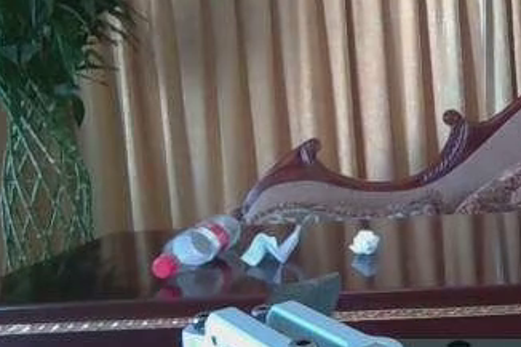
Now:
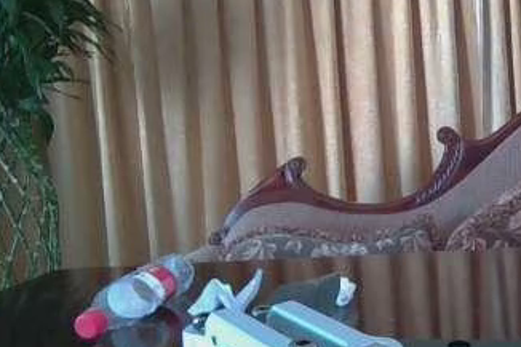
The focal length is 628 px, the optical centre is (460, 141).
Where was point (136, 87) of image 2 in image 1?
[158, 73]
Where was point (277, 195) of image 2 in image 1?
[294, 174]
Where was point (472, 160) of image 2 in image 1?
[475, 141]
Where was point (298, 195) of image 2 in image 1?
[313, 174]
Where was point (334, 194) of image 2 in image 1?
[346, 173]
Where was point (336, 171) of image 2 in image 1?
[348, 152]
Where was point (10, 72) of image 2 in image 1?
[46, 60]
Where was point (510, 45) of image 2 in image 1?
[512, 32]
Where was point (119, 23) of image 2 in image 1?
[142, 13]
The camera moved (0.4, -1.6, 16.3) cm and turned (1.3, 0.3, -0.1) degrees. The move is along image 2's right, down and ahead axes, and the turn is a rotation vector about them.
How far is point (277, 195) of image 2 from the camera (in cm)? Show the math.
In image 1: (294, 174)
Lens distortion: small
With the camera's turn undone = (294, 174) rotated by (-1.3, -0.3, 0.1) degrees = (290, 188)
Parallax in x = 290 - 277 = 13 px
Pixels from centre = 290 - 460 = -170 px
Depth = (focal length * move right - pixels from centre * move ahead) / parallax = (628 * 0.4 - (-170) * 16.3) / 13 = (251.2 - (-2771)) / 13 = 3022.2 / 13 = 232.5 cm
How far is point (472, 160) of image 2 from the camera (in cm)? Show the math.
In image 1: (475, 141)
Lens distortion: small
With the camera's turn undone = (475, 141) rotated by (-1.3, -0.3, 0.1) degrees = (472, 155)
Parallax in y = 155 - 160 = -5 px, too small to triangulate
Depth by eye: about 228.8 cm
